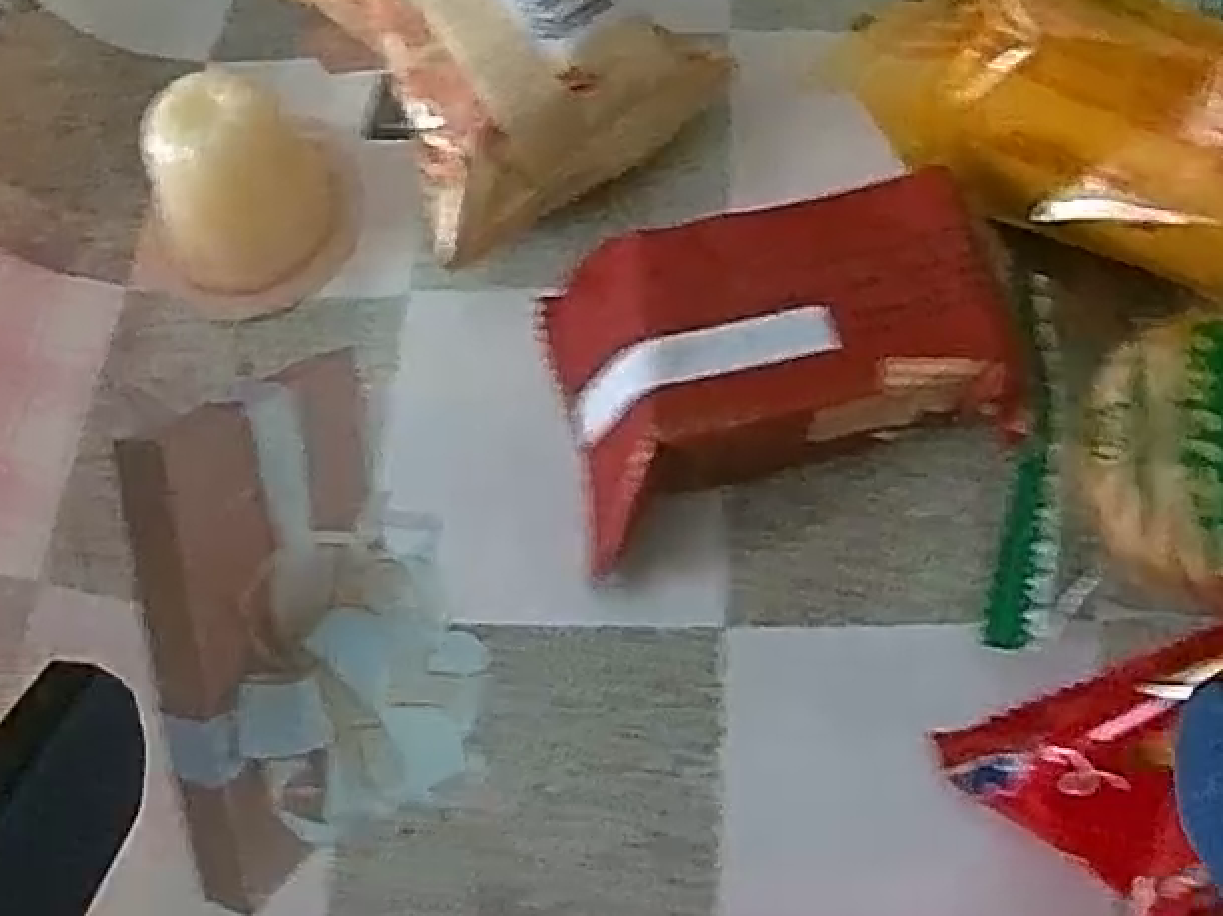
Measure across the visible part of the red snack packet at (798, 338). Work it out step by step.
Actual span ~ 7.5 cm
Edge pixels: (571, 420), (994, 269)
Apparent span = sqrt((994 - 571)**2 + (420 - 269)**2) = 449 px
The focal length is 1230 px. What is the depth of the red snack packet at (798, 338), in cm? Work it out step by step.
Depth = focal length * actual span / apparent span = 1230 * 7.5 / 449 = 20.5 cm
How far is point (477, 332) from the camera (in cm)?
23.2
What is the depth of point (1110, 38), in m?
0.191
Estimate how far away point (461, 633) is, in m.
0.200
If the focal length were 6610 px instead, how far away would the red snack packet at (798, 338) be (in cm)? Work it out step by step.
Depth = focal length * actual span / apparent span = 6610 * 7.5 / 449 = 110.4 cm
